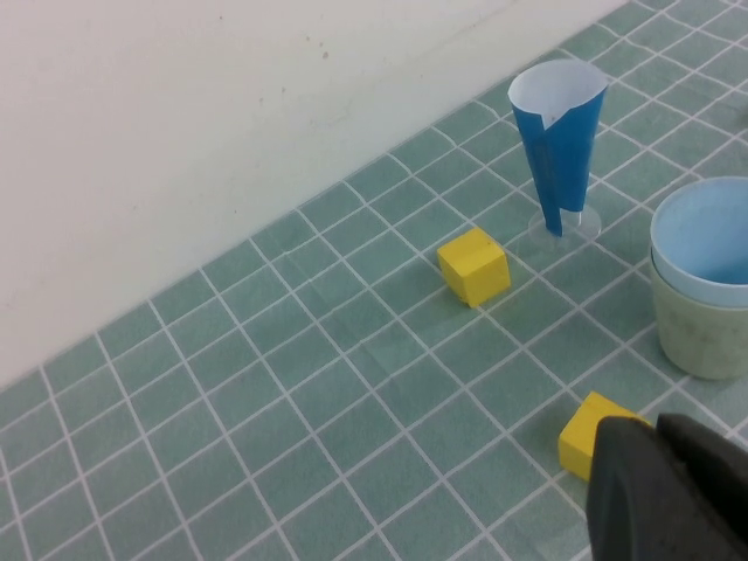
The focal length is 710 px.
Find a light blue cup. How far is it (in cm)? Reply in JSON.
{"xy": [699, 224], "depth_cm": 41.0}
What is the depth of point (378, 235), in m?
0.61
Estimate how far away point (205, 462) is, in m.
0.50
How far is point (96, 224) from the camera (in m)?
0.57
